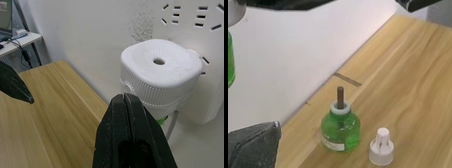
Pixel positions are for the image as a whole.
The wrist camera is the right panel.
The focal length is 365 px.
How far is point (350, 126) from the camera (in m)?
0.401
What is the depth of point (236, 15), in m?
0.149
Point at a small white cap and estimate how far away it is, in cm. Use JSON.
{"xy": [380, 146], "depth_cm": 39.2}
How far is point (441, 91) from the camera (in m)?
0.518
